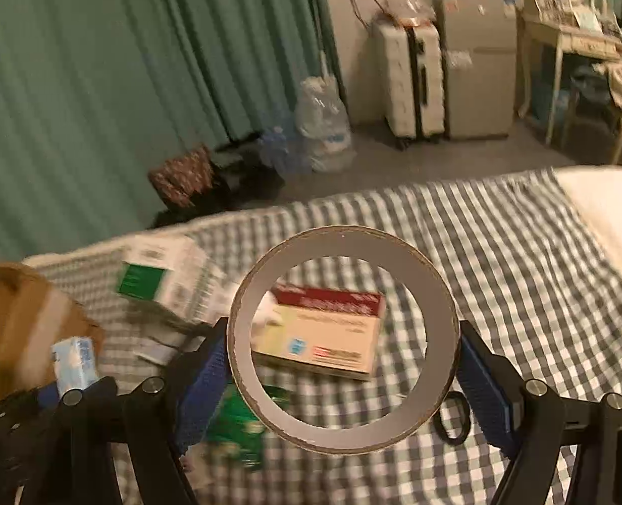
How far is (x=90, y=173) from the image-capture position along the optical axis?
91.7 centimetres

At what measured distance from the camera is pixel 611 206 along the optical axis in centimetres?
26.4

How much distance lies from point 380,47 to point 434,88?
33.3cm

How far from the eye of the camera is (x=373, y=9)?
127.3cm

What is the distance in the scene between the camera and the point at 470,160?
1.319 metres

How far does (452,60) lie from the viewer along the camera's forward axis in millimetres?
1111

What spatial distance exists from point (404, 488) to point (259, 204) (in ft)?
4.456

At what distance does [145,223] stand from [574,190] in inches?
57.94

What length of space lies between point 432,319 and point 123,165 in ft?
4.578

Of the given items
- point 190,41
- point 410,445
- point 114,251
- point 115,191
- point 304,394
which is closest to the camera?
point 410,445

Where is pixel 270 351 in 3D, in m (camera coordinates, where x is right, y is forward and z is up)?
(-0.036, 0.260, -0.086)

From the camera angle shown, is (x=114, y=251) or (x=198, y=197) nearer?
(x=114, y=251)

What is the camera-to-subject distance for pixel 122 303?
380mm

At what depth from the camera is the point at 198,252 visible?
0.303 meters

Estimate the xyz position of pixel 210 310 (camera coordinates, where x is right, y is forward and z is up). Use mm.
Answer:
(-110, 323, -63)

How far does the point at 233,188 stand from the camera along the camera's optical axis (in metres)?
1.454

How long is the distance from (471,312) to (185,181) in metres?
1.532

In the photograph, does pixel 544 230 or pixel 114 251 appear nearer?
pixel 544 230

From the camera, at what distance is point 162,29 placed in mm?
1284

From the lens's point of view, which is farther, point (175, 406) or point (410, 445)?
point (410, 445)

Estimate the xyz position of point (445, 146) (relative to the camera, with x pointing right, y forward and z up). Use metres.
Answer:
(0.686, 1.431, 0.547)

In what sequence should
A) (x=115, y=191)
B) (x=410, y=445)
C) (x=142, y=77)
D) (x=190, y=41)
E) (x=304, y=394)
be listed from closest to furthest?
(x=410, y=445)
(x=304, y=394)
(x=115, y=191)
(x=142, y=77)
(x=190, y=41)

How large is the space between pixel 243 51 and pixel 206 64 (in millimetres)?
245
